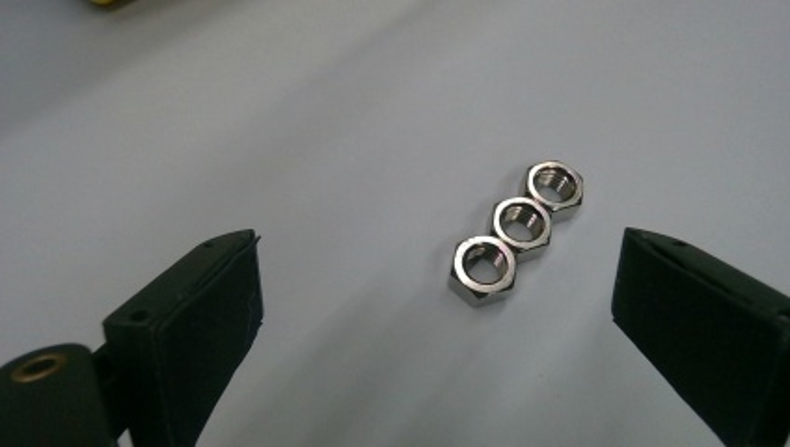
What's the distance between the small metal nut at (518, 209) and the small shiny steel hexagonal nut at (481, 248)? (Unit: inches) A rough figure will do.
=> 1 in
